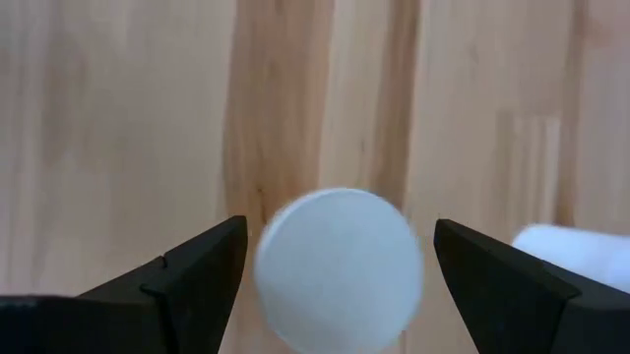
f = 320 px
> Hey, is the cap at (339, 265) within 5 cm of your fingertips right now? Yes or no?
Yes.
